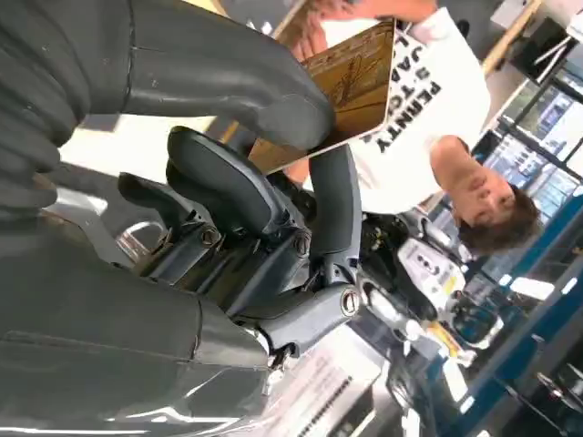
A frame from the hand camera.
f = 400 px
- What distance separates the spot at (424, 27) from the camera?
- 1.03m
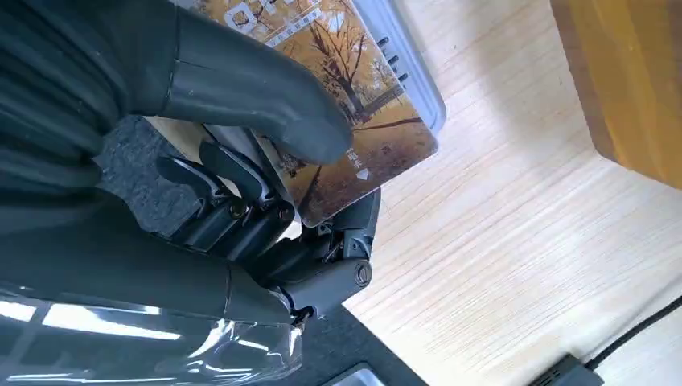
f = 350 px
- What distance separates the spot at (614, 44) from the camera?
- 0.15m
